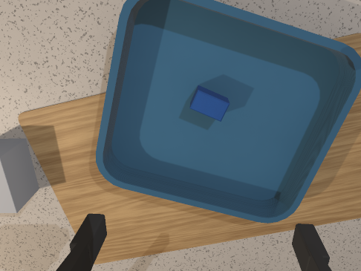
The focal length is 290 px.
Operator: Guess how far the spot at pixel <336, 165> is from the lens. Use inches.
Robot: It's roughly 12.3 in from the lens.
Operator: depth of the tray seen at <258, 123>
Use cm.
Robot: The depth is 29.6 cm.
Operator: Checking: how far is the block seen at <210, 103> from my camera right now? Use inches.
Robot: Roughly 10.5 in from the viewpoint.
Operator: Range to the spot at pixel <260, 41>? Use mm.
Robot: Depth: 267 mm.
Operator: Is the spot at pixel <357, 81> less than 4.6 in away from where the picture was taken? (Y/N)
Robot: N
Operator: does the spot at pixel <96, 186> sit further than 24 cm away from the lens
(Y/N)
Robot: Y
